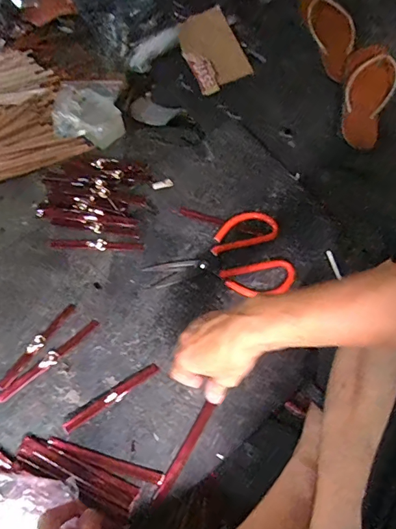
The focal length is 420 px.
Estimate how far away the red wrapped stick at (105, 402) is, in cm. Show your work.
Endpoints: (62, 428), (158, 367)
Actual size ≈ 14.9 cm
Apparent size = sqrt((158 - 62)^2 + (428 - 367)^2) = 114 px
Distance = focal length * actual size / apparent size = 420 * 14.9 / 114 = 54.9 cm
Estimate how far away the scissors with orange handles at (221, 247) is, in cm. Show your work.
Endpoints: (143, 271), (276, 222)
Actual size ≈ 21.2 cm
Apparent size = sqrt((276 - 143)^2 + (271 - 222)^2) = 142 px
Distance = focal length * actual size / apparent size = 420 * 21.2 / 142 = 62.7 cm
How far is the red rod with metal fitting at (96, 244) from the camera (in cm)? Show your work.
Endpoints: (50, 244), (143, 245)
Actual size ≈ 14.4 cm
Apparent size = sqrt((143 - 50)^2 + (245 - 244)^2) = 93 px
Distance = focal length * actual size / apparent size = 420 * 14.4 / 93 = 65.0 cm
